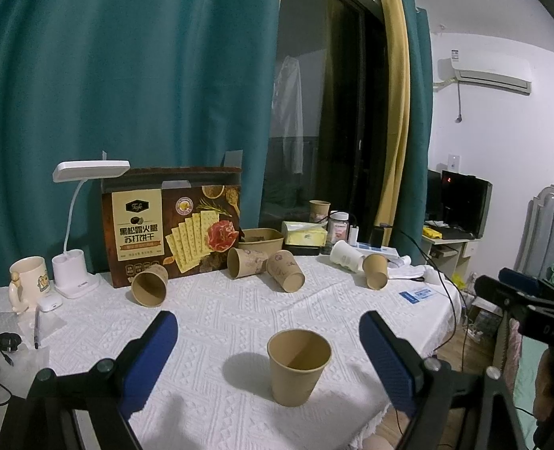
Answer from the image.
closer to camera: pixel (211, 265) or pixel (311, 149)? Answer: I'd say pixel (211, 265).
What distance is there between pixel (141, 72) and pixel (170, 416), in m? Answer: ~0.689 metres
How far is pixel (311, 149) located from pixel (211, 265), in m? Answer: It's about 1.144 metres.
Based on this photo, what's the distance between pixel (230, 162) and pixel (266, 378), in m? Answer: Roughly 0.534 metres in a straight line.
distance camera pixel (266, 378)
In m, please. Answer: The camera is 0.289 metres from pixel (266, 378).
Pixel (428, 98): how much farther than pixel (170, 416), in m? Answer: Close to 1.098 metres.
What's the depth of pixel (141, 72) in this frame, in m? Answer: The camera is 0.451 metres from pixel (141, 72).
